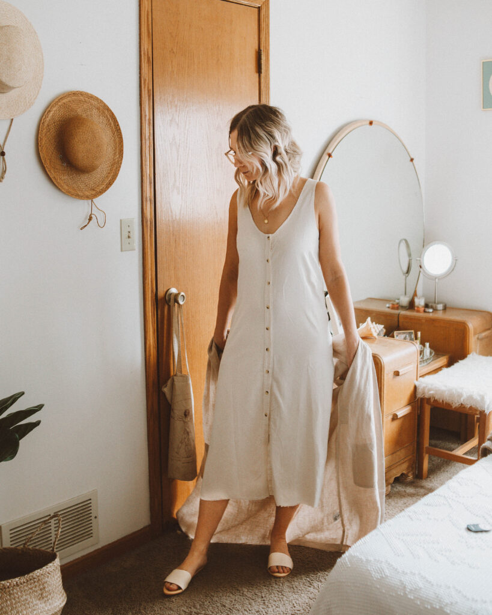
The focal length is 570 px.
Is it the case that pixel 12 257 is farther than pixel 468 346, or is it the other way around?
pixel 468 346

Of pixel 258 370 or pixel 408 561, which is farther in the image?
pixel 258 370

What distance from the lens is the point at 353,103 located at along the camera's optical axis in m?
2.87

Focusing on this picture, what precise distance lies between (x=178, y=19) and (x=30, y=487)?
1681mm

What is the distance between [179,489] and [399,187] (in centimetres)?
200

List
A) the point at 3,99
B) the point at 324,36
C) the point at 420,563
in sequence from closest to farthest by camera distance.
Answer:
the point at 420,563, the point at 3,99, the point at 324,36

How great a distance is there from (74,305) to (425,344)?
6.17 feet

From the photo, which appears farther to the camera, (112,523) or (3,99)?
(112,523)

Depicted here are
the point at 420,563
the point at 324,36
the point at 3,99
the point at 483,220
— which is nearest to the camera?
the point at 420,563

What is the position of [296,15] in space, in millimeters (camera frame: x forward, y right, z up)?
(2523, 222, 1285)

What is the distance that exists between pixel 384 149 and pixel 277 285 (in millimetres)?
1619

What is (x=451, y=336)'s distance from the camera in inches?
117

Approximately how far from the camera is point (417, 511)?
54.8 inches

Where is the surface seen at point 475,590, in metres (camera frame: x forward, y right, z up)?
(1.07, 0.43, -0.53)

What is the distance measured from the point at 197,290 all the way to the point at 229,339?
41cm

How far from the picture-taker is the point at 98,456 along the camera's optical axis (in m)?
1.97

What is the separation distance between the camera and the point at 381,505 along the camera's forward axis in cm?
194

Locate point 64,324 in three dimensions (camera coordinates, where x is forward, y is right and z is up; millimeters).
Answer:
(1828, -579, -55)

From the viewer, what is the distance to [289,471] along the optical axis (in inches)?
73.2

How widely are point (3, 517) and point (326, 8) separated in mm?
2492

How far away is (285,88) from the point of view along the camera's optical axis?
2.51m

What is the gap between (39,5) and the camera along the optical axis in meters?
1.68

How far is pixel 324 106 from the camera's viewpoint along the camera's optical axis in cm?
271
